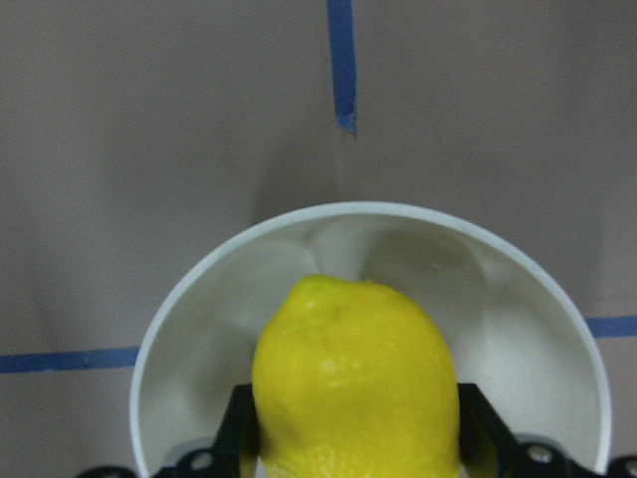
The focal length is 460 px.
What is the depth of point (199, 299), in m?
0.16
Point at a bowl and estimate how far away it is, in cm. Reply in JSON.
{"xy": [519, 338], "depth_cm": 17.3}
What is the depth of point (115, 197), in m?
0.21
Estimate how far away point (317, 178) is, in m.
0.20
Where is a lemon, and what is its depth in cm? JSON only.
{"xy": [354, 388], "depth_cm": 13.5}
